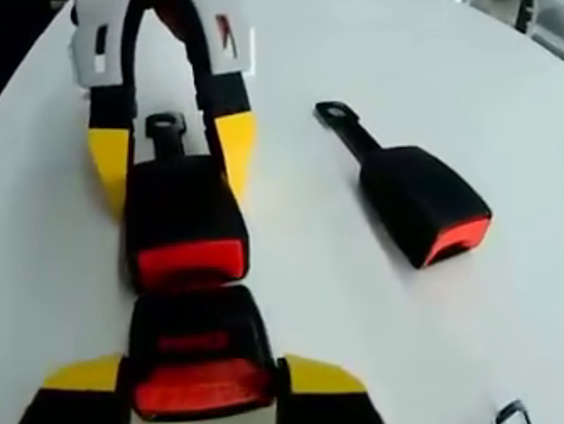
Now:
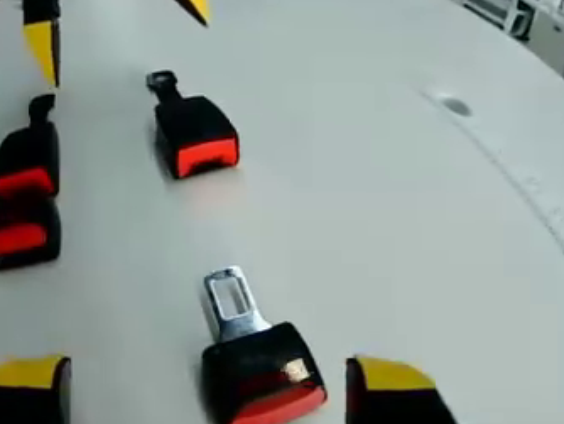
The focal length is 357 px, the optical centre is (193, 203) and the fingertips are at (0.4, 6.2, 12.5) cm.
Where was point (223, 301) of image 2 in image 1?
out of view
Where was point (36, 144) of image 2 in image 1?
[188, 184]
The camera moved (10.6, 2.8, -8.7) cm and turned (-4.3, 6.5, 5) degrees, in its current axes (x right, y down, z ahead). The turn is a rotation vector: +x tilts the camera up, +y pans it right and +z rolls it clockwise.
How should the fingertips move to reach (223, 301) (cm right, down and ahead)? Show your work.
In image 1: out of view, so can't triangulate
Depth ~ 18.3 cm
Right of the camera ~ 1.6 cm
Down from the camera ~ 5.2 cm
From the fingertips = (right, down, depth) - fingertips = (1.6, 5.2, 18.3) - (0.4, 6.2, 12.5) = (1.2, -1.0, 5.8) cm
Would closing now pinch that exact spot? no
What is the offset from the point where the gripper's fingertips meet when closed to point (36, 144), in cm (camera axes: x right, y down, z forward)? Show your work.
In image 1: (188, 184)
Lens distortion: too large to triangulate
Depth ~ 24.7 cm
Right of the camera ~ -11.8 cm
Down from the camera ~ -4.4 cm
From the fingertips = (right, down, depth) - fingertips = (-11.8, -4.4, 24.7) - (0.4, 6.2, 12.5) = (-12.2, -10.6, 12.2) cm
Would closing now pinch that exact spot? no
